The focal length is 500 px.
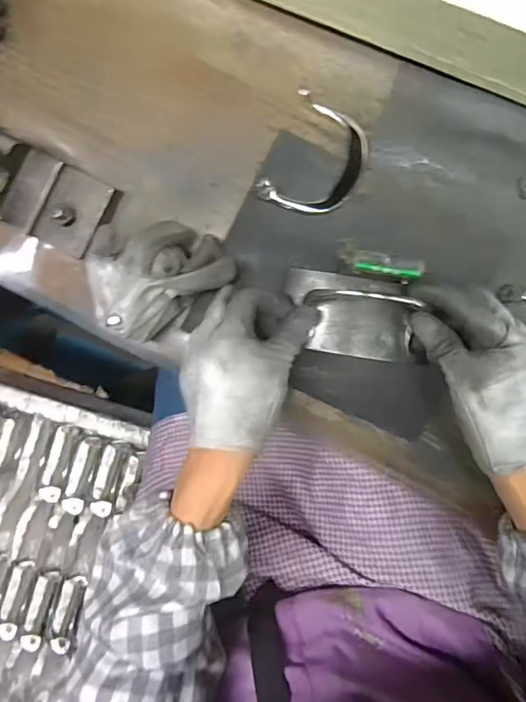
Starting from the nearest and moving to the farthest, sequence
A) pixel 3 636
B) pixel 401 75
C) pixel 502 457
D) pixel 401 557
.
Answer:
pixel 502 457
pixel 401 75
pixel 401 557
pixel 3 636

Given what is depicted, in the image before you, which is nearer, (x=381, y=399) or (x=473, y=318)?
(x=473, y=318)

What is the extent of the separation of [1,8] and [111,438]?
0.469 metres

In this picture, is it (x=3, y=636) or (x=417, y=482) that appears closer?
(x=417, y=482)

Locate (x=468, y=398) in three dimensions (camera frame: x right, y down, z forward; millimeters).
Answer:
(129, 29, 304)

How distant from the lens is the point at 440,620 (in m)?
0.416

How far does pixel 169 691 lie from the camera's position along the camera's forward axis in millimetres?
340

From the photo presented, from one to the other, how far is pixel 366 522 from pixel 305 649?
0.108 m

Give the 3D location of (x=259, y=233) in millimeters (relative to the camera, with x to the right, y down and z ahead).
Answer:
(-2, -95, 391)

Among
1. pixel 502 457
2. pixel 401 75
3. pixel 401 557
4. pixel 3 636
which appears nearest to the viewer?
pixel 502 457

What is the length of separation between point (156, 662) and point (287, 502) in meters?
0.209

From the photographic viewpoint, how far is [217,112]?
15.58 inches

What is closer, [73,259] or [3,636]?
[73,259]

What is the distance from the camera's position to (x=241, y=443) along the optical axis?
329mm

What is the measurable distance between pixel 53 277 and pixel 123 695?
287mm

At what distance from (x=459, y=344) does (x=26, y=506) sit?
0.616 m

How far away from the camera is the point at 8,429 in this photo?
71.1 cm

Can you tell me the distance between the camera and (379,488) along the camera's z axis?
459mm

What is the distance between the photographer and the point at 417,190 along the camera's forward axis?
37.8 cm

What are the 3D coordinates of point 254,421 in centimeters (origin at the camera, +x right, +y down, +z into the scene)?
(-0.4, 4.5, 33.1)

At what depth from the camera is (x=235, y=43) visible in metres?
0.387

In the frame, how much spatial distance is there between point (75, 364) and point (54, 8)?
0.641 meters

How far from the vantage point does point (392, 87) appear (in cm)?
38.1
